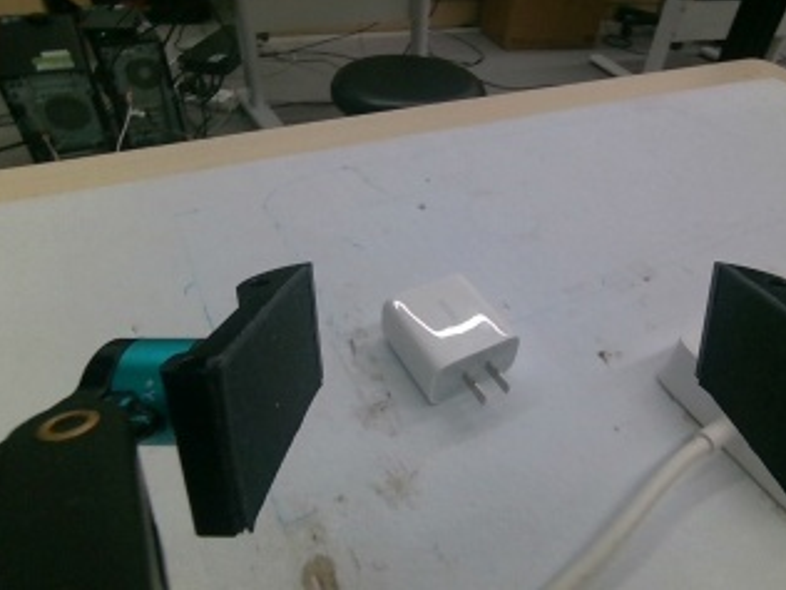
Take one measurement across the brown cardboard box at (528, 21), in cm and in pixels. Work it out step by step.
Actual size: about 57.3 cm
Edges: (483, 21), (598, 21)
Apparent size = 598 - 483 = 115 px
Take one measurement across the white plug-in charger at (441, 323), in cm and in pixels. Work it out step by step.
Actual size: about 5.3 cm
Edges: (417, 289), (481, 381)
Apparent size = sqrt((481 - 417)^2 + (381 - 289)^2) = 112 px
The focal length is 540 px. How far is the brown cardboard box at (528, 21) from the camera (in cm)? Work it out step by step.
Depth = focal length * actual size / apparent size = 540 * 57.3 / 115 = 269.1 cm
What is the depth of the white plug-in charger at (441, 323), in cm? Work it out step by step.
Depth = focal length * actual size / apparent size = 540 * 5.3 / 112 = 25.6 cm
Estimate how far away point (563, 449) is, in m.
0.237
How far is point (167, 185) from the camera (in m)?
0.347
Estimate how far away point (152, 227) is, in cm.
31.5
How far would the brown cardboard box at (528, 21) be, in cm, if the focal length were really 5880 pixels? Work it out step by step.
Depth = focal length * actual size / apparent size = 5880 * 57.3 / 115 = 2929.8 cm
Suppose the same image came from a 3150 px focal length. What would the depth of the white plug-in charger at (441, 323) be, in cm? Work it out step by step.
Depth = focal length * actual size / apparent size = 3150 * 5.3 / 112 = 149.1 cm
